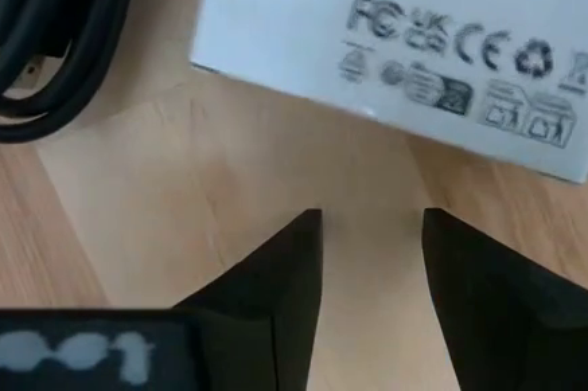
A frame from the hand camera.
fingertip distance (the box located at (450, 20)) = 58 millimetres.
